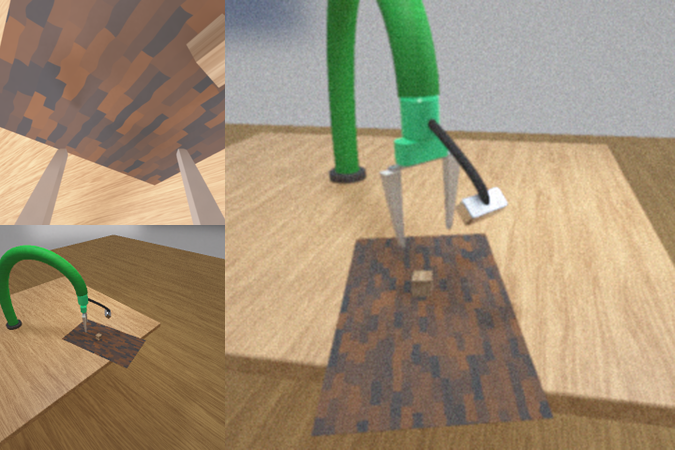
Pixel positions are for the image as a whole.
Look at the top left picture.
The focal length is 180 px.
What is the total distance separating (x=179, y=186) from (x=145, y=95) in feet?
0.596

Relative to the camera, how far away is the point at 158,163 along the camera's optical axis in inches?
8.77

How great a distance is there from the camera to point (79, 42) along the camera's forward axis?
0.125 meters

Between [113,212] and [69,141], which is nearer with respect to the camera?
[69,141]

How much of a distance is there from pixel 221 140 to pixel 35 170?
241 mm

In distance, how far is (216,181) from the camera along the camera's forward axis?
244 mm

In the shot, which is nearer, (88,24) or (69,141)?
(88,24)

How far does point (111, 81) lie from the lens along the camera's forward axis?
0.475ft

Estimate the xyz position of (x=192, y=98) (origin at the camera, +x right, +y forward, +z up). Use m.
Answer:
(0.069, 0.149, 0.012)

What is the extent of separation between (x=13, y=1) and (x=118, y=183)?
244 millimetres

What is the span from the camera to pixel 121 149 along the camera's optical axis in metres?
0.208

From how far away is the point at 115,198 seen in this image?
12.05 inches

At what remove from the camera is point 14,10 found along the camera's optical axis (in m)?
0.115

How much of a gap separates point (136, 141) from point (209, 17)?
0.431ft

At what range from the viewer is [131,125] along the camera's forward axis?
0.584 ft

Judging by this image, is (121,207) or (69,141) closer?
(69,141)

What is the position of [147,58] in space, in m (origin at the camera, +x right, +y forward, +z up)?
(0.026, 0.128, 0.040)
